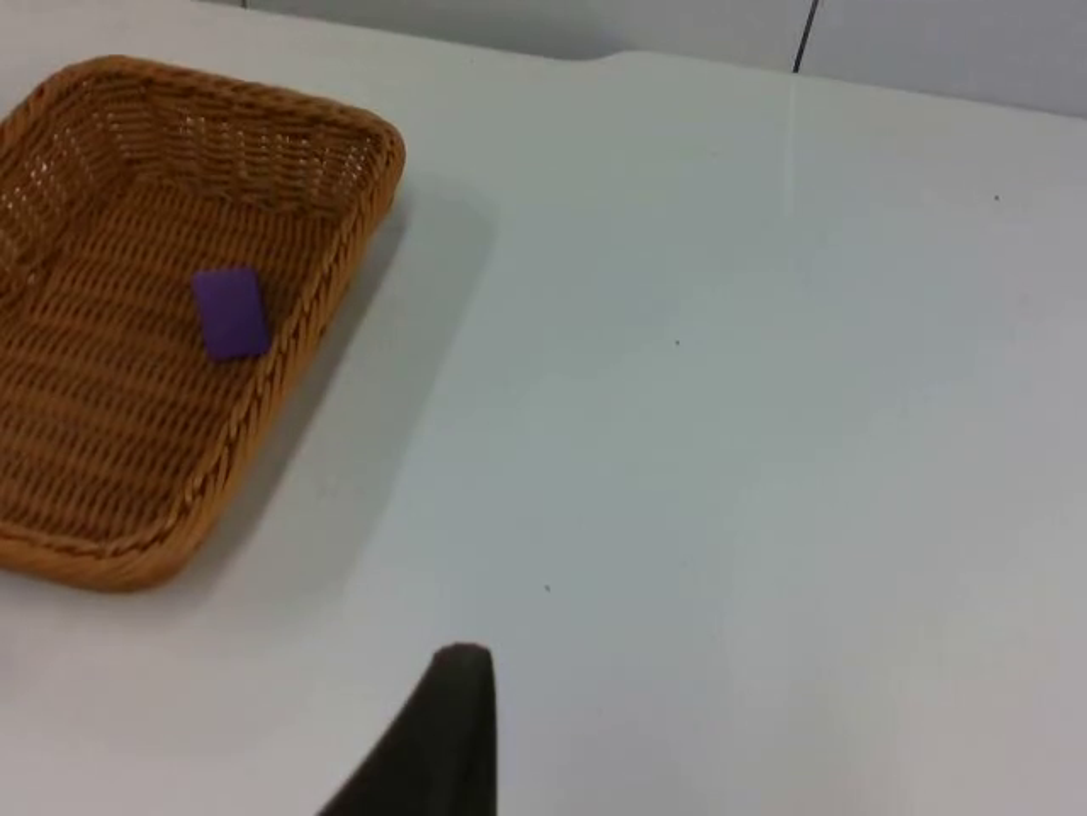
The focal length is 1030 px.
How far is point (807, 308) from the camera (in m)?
0.568
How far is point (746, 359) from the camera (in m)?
0.538
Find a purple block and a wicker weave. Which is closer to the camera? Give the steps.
Purple block: at (228, 293), depth ≈ 49.9 cm
Wicker weave: at (148, 174), depth ≈ 58.8 cm
Depths: 49.9 < 58.8
Answer: purple block
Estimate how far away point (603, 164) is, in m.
0.642
